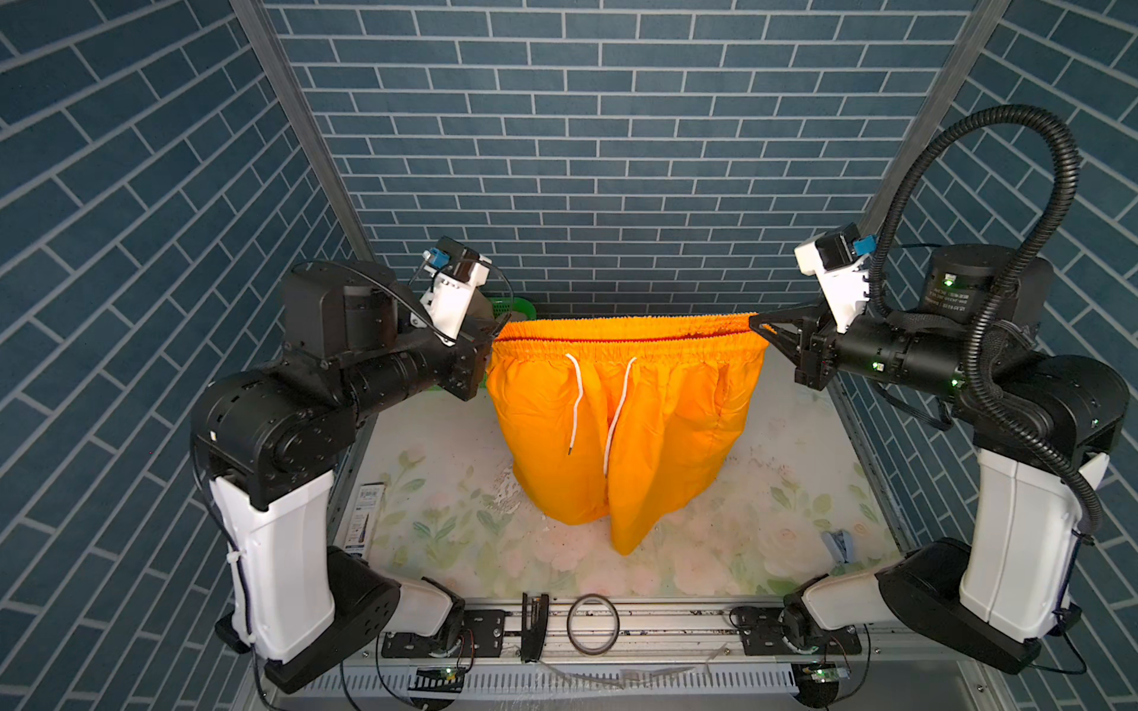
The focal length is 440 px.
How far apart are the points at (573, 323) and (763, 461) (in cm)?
66.5
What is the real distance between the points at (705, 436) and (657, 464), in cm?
12.0
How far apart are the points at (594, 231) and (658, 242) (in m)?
0.162
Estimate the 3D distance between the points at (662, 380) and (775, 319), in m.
0.148
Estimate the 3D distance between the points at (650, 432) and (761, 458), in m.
0.506
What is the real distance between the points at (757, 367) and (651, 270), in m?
0.655
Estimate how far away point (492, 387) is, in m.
0.570
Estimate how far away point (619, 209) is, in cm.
101.4
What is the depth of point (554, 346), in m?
0.510
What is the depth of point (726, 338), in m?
0.503
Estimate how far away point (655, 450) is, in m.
0.609
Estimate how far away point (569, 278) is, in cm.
115.8
